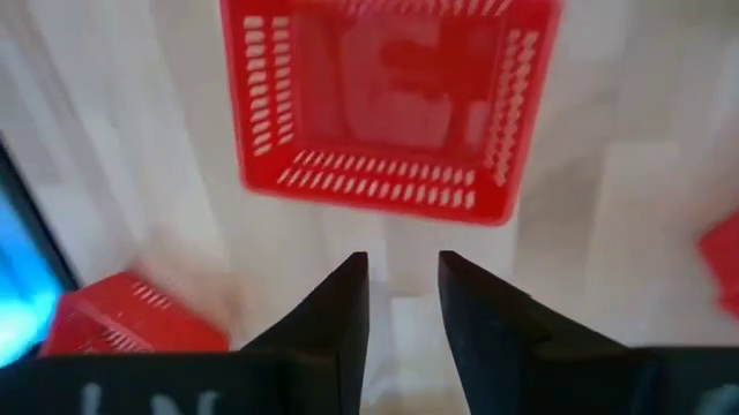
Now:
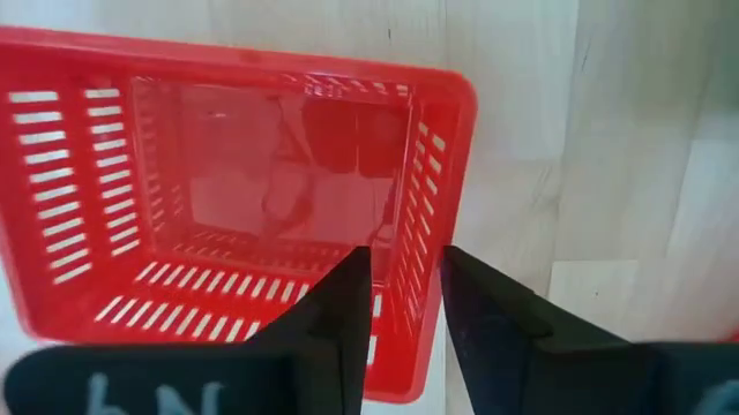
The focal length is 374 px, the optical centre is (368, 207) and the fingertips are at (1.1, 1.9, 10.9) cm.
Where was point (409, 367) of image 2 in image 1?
[504, 205]
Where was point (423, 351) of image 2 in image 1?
[511, 196]
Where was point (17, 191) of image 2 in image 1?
[243, 89]
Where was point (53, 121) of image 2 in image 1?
[259, 40]
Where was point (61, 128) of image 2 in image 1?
[262, 45]
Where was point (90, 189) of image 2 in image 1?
[272, 92]
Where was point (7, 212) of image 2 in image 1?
[240, 101]
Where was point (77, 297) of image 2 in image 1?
[266, 167]
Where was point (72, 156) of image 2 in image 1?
[265, 66]
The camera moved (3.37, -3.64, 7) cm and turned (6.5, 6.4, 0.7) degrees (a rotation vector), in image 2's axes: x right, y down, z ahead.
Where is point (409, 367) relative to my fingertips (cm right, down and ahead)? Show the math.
In image 1: (504, 205)
Lens distortion: small
With the camera's turn undone = (504, 205) rotated by (-6.5, -6.4, -0.7) degrees = (459, 246)
Disparity in y = 246 − 367 = -121 px
Pixels from centre = 246 − 207 = 39 px
Depth = (focal length × move down − pixels from centre × move ahead) / disparity = (374 × (-3.64) − 39 × 7) / (-121) = (-1361.36 − 273) / (-121) = -1634.36 / (-121) = 13.5 cm
Right of the camera = (x − centre x) × depth / focal length = (409 − 368) × 13.5 / 374 = 1.5 cm
Down from the camera = (y − centre y) × depth / focal length = (367 − 207) × 13.5 / 374 = 5.8 cm
Offset = (right, down, depth) − fingertips = (1.5, 5.8, 13.5) − (1.1, 1.9, 10.9) = (0.4, 3.9, 2.6) cm
Between the fingers? no
